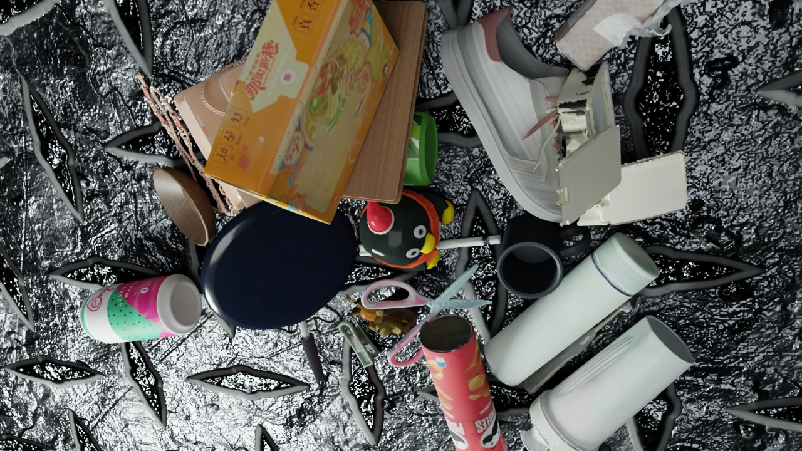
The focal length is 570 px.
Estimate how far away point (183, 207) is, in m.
0.750
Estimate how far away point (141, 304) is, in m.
0.808
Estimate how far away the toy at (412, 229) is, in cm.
66.7
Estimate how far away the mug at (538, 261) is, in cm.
65.2
